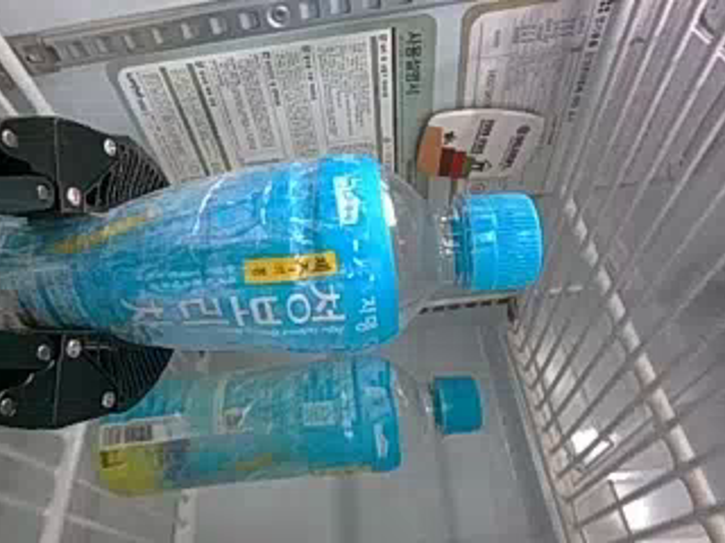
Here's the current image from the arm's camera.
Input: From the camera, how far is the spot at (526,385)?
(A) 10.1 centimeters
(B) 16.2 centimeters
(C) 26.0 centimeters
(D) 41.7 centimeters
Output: D
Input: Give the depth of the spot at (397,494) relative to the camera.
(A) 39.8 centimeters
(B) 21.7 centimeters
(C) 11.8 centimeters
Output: A
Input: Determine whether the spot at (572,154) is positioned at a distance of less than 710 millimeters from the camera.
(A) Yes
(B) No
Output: A
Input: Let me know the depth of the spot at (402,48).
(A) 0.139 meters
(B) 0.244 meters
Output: B
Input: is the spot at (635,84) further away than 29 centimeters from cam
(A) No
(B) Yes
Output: A
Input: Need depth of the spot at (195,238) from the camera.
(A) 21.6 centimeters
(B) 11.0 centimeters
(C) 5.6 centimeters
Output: B
